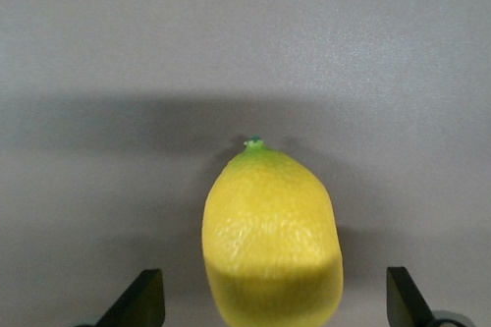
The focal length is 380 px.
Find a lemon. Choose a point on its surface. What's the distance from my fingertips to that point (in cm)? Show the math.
Where the fingertips would meet: at (275, 273), depth ~ 16.4 cm
Lemon: at (271, 245), depth ~ 14.8 cm
Forward = object depth - fingertip depth = 14.8 - 16.4 = -1.6 cm
Right of the fingertips ~ -0.1 cm
Down from the fingertips ~ -1.7 cm
Distance = sqrt(forward**2 + right**2 + down**2) = sqrt((-1.6)**2 + (-0.1)**2 + (-1.7)**2) = 2.3 cm
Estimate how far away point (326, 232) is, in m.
0.16
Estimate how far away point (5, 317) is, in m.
0.20
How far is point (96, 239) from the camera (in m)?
0.20
